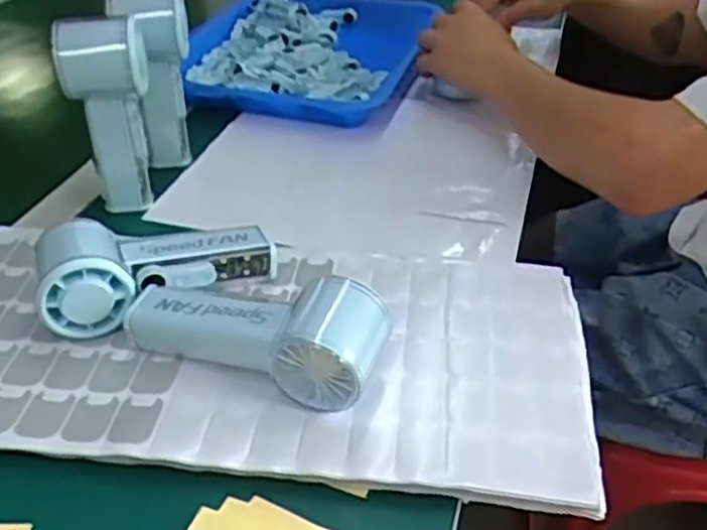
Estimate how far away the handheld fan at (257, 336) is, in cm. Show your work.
Edge pixels: (143, 290), (372, 370)
Real span ~ 14.4 cm
Span in pixels = sqrt((372 - 143)**2 + (370 - 290)**2) = 243 px
Focal length ~ 750 px
Depth = focal length * real span / span in pixels = 750 * 14.4 / 243 = 44.4 cm
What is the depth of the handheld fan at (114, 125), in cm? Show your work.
Edge pixels: (93, 17), (121, 213)
Real span ~ 15.4 cm
Span in pixels = sqrt((121 - 93)**2 + (213 - 17)**2) = 198 px
Depth = focal length * real span / span in pixels = 750 * 15.4 / 198 = 58.3 cm
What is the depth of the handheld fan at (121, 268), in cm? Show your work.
Edge pixels: (37, 275), (276, 275)
Real span ~ 15.8 cm
Span in pixels = 276 - 37 = 239 px
Depth = focal length * real span / span in pixels = 750 * 15.8 / 239 = 49.6 cm
